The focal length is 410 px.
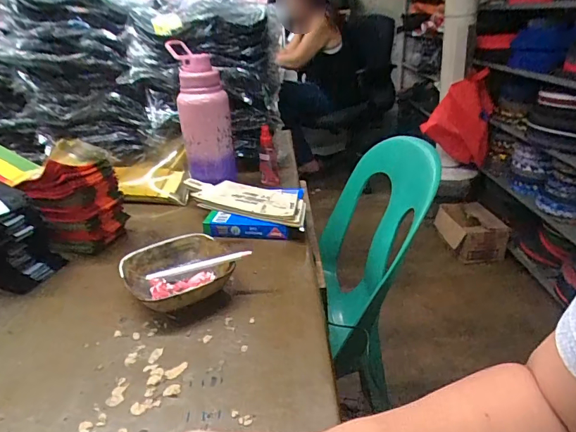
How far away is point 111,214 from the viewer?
2.142 feet

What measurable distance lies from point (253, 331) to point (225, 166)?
39.4cm

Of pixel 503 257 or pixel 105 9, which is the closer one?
pixel 105 9

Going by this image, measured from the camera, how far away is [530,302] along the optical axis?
5.185 ft

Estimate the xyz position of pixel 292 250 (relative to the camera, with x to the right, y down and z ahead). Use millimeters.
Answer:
(7, 52, 627)

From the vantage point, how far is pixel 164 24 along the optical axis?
2.590ft

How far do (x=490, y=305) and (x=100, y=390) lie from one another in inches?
61.55

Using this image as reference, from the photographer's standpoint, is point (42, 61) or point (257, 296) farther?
point (42, 61)

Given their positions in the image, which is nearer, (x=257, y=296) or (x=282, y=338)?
(x=282, y=338)

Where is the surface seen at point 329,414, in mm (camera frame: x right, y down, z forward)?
(37, 178, 369)

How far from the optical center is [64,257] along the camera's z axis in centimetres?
61.3

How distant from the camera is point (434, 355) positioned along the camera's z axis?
1.37 meters

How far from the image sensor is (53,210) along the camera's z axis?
588 mm

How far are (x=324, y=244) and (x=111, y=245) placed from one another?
21.55 inches

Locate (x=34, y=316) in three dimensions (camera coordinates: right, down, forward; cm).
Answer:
(-31.1, 12.4, 50.7)

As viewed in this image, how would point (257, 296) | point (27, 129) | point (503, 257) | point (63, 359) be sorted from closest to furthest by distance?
point (63, 359) → point (257, 296) → point (27, 129) → point (503, 257)

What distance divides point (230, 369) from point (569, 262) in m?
1.63

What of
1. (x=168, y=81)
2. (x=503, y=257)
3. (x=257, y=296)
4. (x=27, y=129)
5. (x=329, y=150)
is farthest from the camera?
(x=329, y=150)

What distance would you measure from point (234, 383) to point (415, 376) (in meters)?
1.05

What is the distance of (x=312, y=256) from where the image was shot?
0.62 meters

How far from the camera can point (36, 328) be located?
0.49 meters

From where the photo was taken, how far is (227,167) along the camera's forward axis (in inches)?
30.96

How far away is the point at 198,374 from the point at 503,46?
184.0 cm
